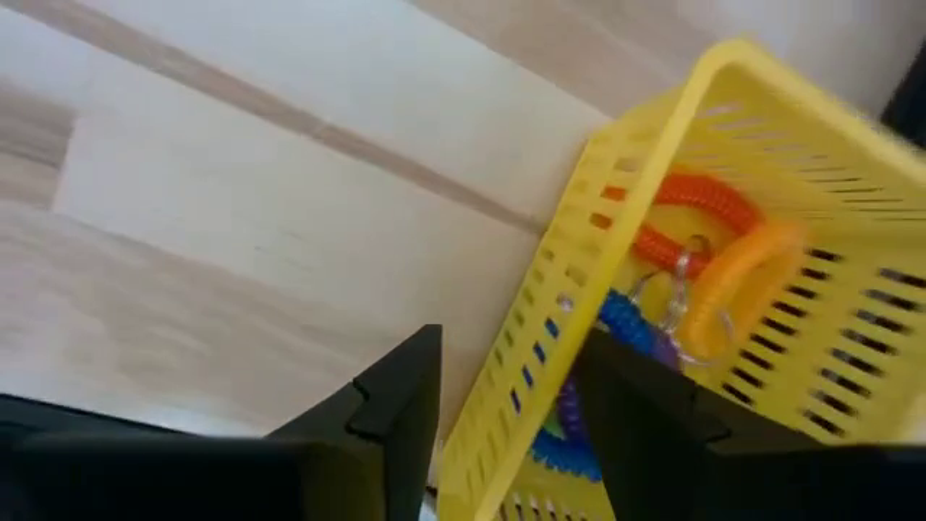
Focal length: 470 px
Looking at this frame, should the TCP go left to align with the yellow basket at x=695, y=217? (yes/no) No.
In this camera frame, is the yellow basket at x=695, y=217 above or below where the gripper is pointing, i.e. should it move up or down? Looks like up.
